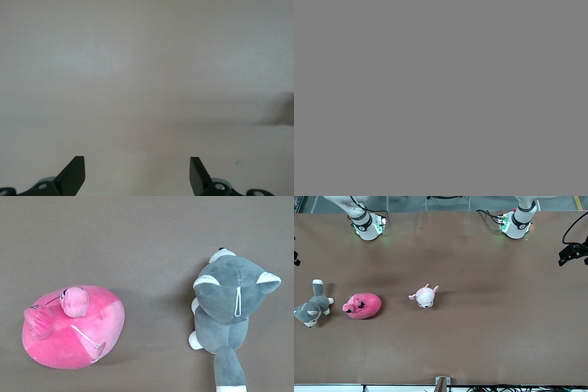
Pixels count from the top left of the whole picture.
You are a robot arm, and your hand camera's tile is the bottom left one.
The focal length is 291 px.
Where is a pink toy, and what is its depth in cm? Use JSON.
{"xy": [74, 337], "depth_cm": 46.7}
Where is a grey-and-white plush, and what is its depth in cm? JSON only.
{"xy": [228, 320], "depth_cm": 48.6}
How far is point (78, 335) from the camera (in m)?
0.47
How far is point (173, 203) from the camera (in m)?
0.59
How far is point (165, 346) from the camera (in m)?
0.61
